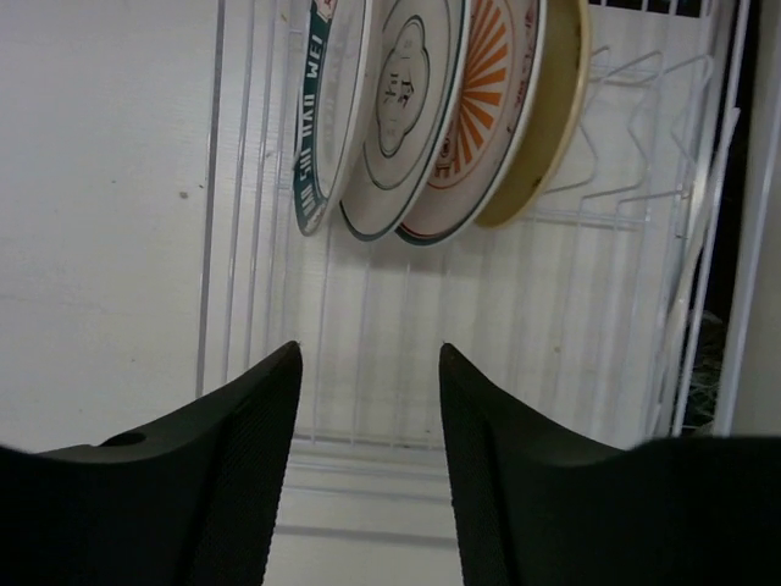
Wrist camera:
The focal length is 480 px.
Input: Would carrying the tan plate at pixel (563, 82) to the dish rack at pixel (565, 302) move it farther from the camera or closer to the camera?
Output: farther
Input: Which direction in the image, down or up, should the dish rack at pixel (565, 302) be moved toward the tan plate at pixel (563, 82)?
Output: up
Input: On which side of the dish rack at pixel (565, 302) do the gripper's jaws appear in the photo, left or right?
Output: left
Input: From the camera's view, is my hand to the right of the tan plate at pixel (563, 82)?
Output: no
